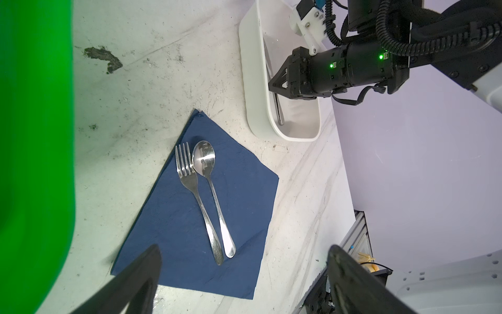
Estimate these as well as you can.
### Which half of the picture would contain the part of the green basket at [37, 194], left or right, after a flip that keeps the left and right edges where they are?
left

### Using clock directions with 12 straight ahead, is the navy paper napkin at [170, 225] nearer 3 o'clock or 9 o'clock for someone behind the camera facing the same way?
9 o'clock

